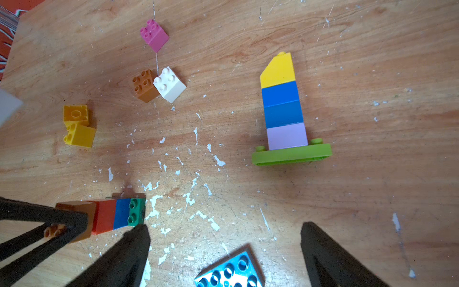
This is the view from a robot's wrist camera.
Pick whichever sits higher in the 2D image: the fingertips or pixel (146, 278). The fingertips
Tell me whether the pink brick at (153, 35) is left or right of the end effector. Left
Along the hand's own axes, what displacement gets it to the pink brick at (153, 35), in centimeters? Left: 11.2 cm, then up: 11.2 cm, then forward: 22.7 cm
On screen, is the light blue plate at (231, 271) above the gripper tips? No
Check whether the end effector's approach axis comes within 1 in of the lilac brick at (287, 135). No
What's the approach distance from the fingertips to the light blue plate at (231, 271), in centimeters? 2.2 cm
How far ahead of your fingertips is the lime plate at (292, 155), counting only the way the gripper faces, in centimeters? 5.6 cm
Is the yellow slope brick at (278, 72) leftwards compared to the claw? No
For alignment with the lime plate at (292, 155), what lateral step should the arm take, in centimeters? Right: 5.7 cm
